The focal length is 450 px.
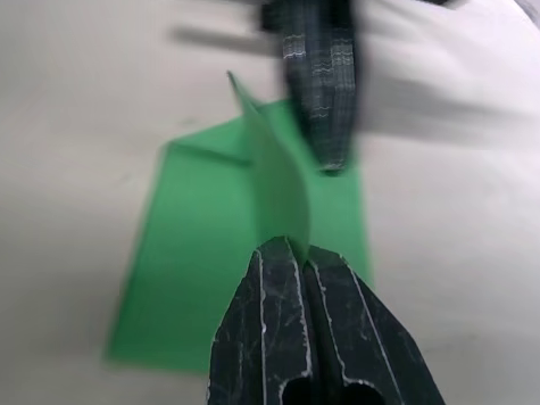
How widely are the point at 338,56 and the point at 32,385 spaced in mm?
144

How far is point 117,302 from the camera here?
0.354 feet

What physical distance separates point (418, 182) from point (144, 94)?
0.103m

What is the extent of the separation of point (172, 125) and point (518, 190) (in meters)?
0.135

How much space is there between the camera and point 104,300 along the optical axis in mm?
107

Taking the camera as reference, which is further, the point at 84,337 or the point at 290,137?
the point at 290,137

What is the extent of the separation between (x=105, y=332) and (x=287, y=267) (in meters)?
0.051

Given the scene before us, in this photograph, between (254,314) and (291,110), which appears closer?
(254,314)

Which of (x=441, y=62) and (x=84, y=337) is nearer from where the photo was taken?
(x=84, y=337)

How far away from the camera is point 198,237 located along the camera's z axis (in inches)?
4.98

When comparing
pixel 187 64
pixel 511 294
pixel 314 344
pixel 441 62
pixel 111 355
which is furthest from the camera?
pixel 441 62

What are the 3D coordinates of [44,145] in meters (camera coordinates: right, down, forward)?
(-0.067, -0.017, 0.130)

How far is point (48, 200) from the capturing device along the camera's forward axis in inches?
4.68

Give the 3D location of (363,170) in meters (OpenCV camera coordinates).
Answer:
(0.033, -0.012, 0.159)

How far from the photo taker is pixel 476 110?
0.205m

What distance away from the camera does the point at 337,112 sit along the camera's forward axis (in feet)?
0.538

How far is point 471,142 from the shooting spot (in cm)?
18.6

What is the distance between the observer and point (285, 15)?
6.67 inches

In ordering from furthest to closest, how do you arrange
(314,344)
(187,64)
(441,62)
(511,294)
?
(441,62) > (187,64) > (511,294) > (314,344)

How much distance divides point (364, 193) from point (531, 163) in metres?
0.089

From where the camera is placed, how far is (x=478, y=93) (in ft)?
0.707

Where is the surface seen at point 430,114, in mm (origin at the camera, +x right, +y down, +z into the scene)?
(69, -38, 192)

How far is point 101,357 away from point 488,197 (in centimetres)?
14.2
